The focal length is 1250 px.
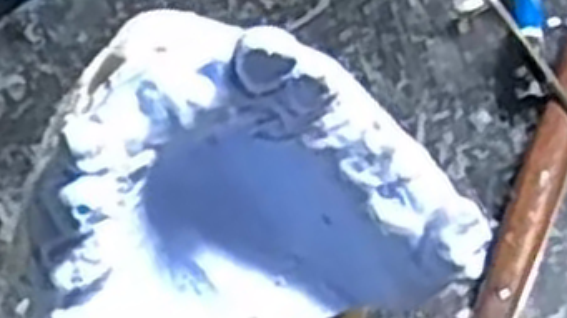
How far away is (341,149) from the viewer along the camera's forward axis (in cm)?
17.8

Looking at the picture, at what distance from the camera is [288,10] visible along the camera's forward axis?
32.6 centimetres

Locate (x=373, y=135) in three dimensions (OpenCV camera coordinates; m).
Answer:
(0.013, -0.003, 0.178)

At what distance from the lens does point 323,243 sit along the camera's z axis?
0.630 feet

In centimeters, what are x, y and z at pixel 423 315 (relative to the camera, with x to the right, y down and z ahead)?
(3.2, 3.5, 28.4)

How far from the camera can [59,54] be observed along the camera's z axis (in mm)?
325

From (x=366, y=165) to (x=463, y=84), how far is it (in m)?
0.14

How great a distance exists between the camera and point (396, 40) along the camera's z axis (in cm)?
32.0

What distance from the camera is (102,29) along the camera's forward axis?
0.33 m

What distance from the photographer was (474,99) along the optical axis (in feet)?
1.02

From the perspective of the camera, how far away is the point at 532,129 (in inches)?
11.91

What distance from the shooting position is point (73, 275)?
0.551 ft

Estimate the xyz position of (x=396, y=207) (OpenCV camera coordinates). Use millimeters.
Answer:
(17, 7, 184)

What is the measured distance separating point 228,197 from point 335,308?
0.081 feet

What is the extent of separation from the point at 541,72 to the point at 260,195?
5.08 inches
